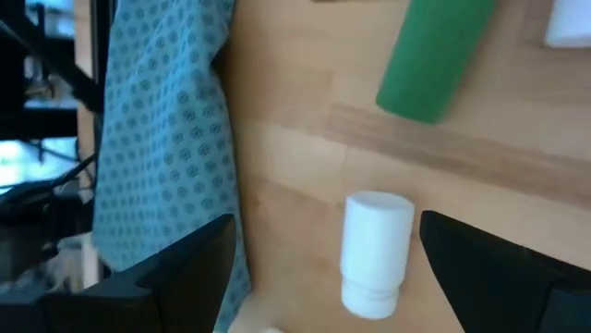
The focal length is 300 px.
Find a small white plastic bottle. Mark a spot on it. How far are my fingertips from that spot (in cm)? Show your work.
Where the fingertips would meet: pixel (325, 222), depth ≈ 11.0 cm
Small white plastic bottle: pixel (375, 250), depth ≈ 16.0 cm
Forward = object depth − fingertip depth = 16.0 − 11.0 = 5.0 cm
Right of the fingertips ≈ 3.1 cm
Down from the fingertips ≈ 2.4 cm
Straight-line distance = √(forward² + right² + down²) = √(5.0² + 3.1² + 2.4²) = 6.4 cm
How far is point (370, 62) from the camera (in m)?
0.183
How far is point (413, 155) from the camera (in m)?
0.178
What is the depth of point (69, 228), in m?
0.362
